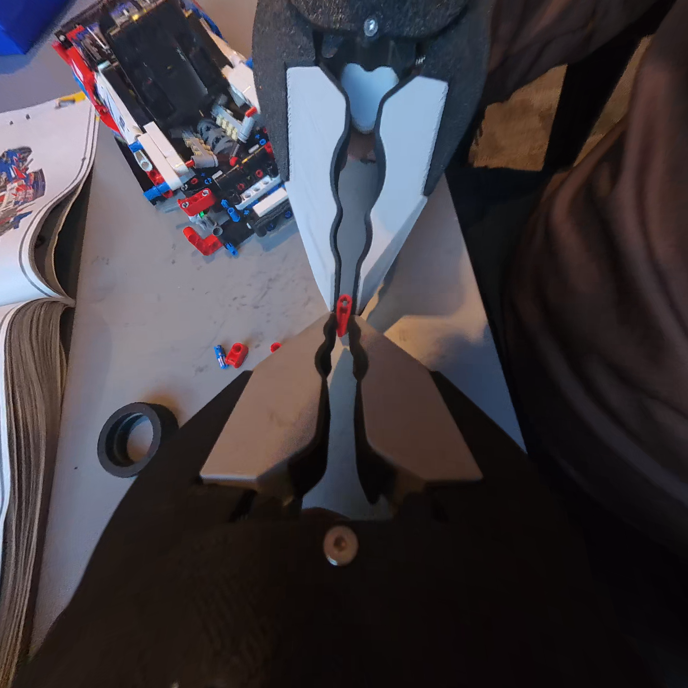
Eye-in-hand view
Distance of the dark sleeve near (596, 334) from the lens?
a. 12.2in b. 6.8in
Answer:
b
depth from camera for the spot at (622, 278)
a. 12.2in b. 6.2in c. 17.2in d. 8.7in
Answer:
b
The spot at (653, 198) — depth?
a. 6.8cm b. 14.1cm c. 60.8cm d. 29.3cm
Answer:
b
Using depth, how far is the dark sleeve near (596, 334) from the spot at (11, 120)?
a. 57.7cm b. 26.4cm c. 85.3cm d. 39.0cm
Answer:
a
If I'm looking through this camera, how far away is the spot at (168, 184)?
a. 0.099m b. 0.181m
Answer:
b
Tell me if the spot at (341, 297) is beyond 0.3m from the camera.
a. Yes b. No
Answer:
b
